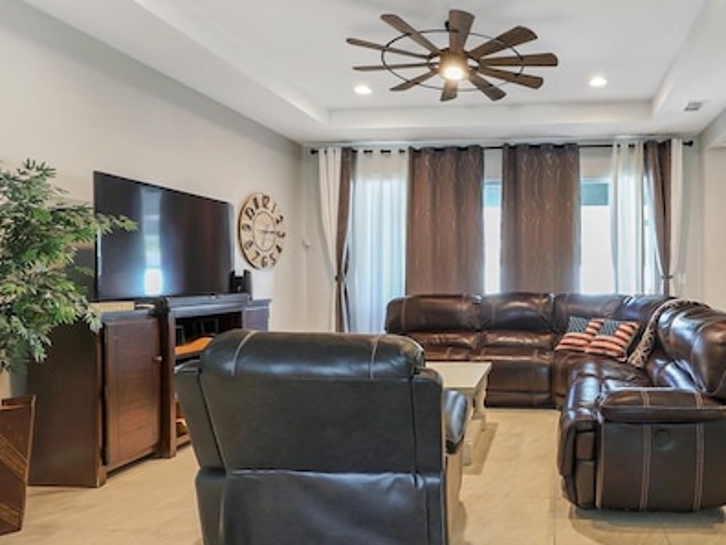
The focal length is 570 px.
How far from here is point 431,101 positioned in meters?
5.78

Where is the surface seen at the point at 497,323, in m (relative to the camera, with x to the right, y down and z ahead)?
(1.42, 0.54, 5.77)

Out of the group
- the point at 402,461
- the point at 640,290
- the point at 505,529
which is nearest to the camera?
the point at 402,461

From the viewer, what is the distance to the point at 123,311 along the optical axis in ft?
11.6

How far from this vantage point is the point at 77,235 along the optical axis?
2.90 meters

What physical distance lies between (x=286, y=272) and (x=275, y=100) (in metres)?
2.15

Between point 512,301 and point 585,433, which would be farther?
point 512,301

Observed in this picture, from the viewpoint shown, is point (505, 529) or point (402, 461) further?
point (505, 529)

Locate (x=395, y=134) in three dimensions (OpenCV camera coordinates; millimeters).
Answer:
(383, -1539, 6387)

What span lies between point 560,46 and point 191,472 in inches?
155

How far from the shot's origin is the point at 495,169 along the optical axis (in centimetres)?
655

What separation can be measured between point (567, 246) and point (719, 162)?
1868 mm

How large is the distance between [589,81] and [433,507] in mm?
4303

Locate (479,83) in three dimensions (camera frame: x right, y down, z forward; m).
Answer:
(0.83, -1.34, 3.96)

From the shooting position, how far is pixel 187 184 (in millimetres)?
4996

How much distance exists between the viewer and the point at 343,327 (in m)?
6.79

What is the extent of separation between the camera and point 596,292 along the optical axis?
6.19 metres

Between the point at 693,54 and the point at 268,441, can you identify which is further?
the point at 693,54

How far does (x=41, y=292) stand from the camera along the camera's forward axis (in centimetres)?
281

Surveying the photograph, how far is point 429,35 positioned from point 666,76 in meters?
2.18

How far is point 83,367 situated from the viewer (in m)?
3.37

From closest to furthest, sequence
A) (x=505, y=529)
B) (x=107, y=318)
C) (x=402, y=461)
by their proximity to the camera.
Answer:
1. (x=402, y=461)
2. (x=505, y=529)
3. (x=107, y=318)

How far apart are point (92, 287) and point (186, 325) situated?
98 cm
